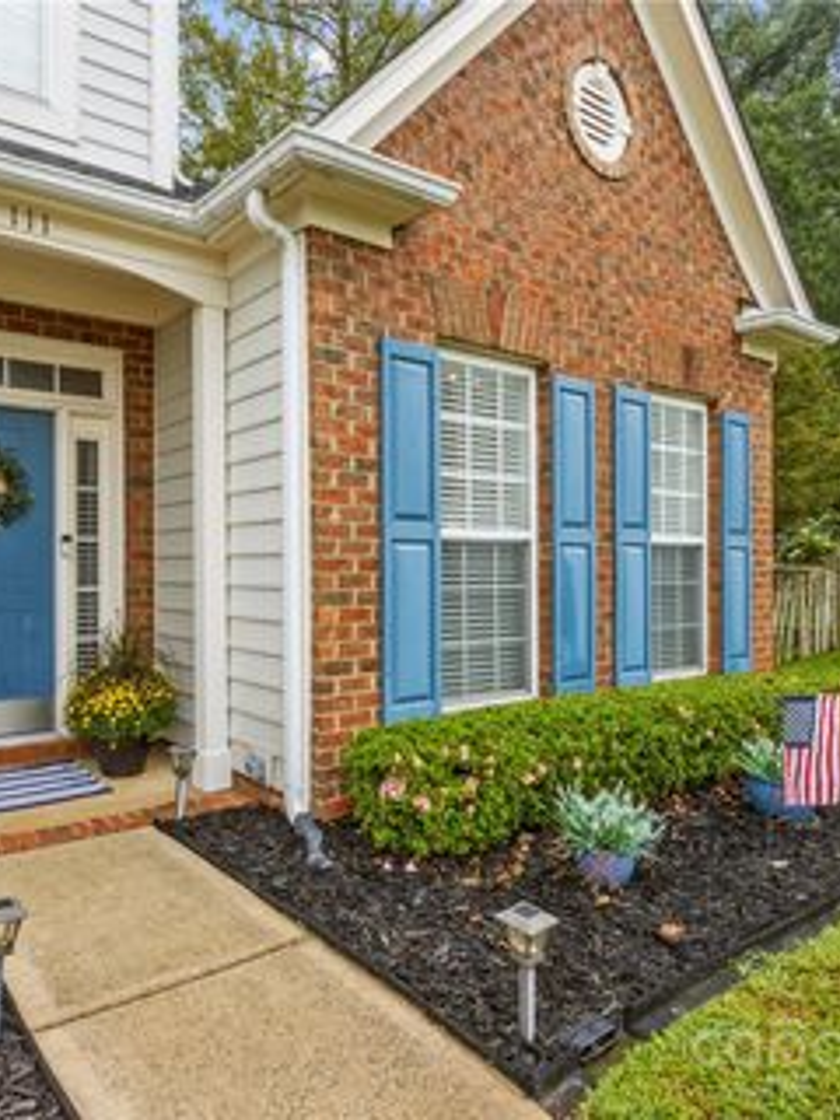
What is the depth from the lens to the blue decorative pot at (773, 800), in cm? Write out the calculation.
Edge pixels: (742, 794), (816, 811)
Physical size parallel to the image plane: about 42.4 cm
Size in the image = sqrt((816 - 742)^2 + (811 - 794)^2) = 76 px
Focal length: about 800 px
Depth = focal length * physical size / size in the image = 800 * 42.4 / 76 = 446.3 cm
